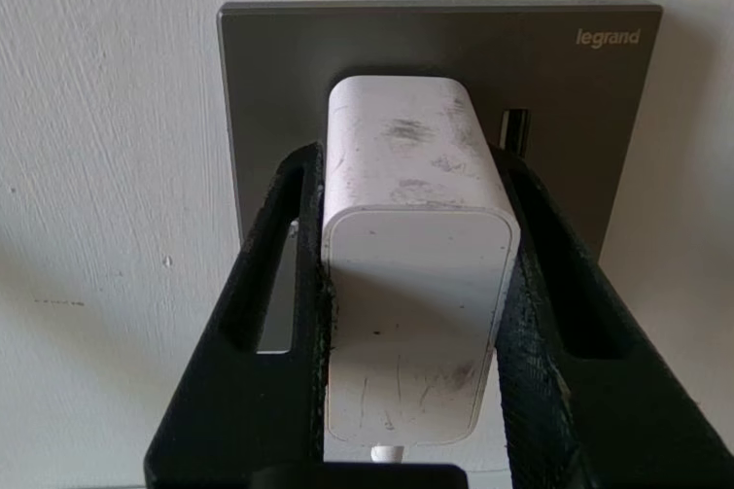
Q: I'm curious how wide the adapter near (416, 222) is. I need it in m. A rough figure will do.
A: 0.03 m.
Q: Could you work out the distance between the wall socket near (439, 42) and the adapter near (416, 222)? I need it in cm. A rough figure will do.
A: 5 cm.
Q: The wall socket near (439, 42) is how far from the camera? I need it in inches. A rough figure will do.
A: 5 in.
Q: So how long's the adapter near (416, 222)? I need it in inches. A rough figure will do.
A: 3 in.
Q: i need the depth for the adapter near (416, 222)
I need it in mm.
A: 94 mm.
